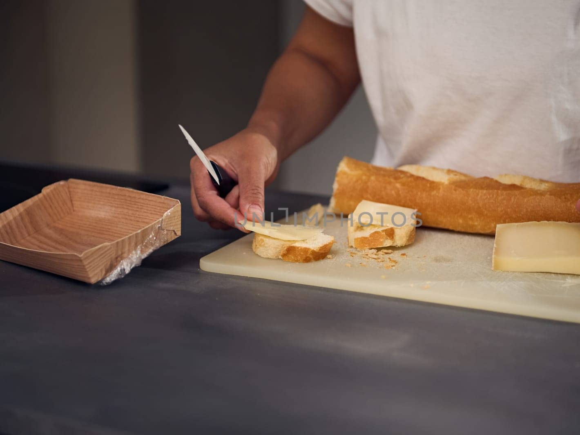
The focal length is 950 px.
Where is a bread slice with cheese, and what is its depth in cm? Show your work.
Pixel: (289, 242)
Edge pixels: (243, 226), (331, 247)
Span in the image = √((331 - 243)² + (247 - 226)²) = 90 px
True span ≈ 8.4 cm
Depth = focal length × true span / span in the image = 950 × 8.4 / 90 = 88.7 cm
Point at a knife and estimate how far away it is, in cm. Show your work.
Pixel: (212, 168)
Edge pixels: (178, 124), (230, 191)
Span in the image = √((230 - 178)² + (191 - 124)²) = 85 px
True span ≈ 8.6 cm
Depth = focal length × true span / span in the image = 950 × 8.6 / 85 = 96.1 cm
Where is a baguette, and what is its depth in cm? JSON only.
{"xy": [465, 196], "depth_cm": 98.2}
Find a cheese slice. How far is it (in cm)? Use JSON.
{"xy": [545, 249], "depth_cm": 86.1}
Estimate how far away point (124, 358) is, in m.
0.706
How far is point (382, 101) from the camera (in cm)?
119.5
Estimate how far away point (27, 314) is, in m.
0.773
